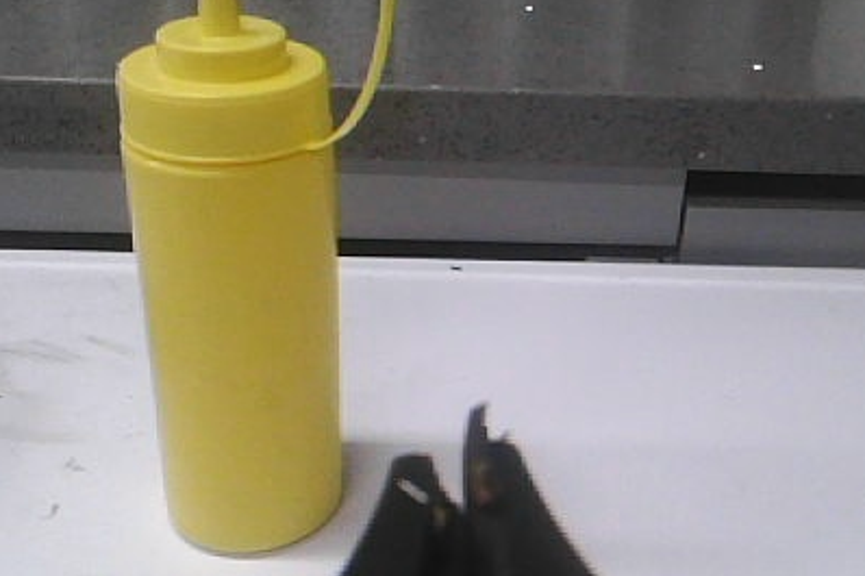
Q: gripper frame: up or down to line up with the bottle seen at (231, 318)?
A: down
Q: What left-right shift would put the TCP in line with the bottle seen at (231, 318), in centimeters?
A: 6.6 centimeters to the left
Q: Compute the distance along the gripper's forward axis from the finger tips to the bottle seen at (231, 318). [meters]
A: approx. 0.193 meters
